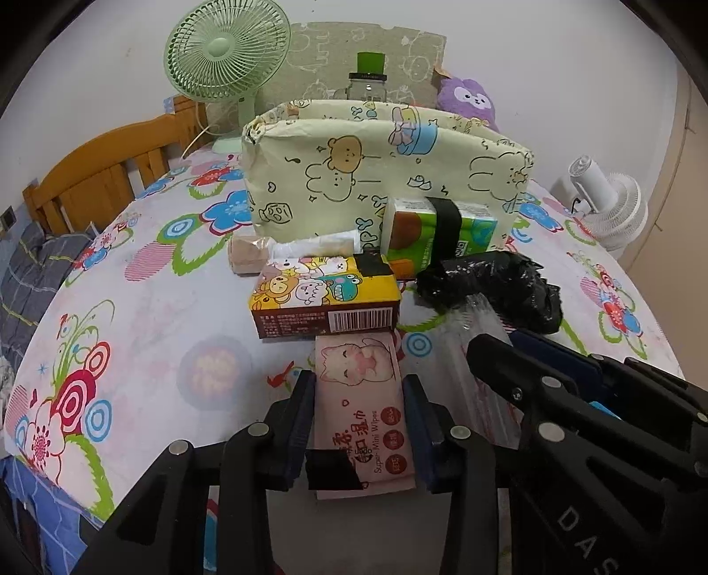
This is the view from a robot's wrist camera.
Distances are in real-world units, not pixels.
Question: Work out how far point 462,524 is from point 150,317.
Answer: Approximately 20.5 centimeters

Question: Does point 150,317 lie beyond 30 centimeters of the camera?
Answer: Nope

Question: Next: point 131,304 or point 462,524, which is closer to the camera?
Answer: Point 462,524

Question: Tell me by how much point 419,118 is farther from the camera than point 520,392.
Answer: Approximately 16.4 centimeters

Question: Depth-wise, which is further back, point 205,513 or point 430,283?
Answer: Point 430,283

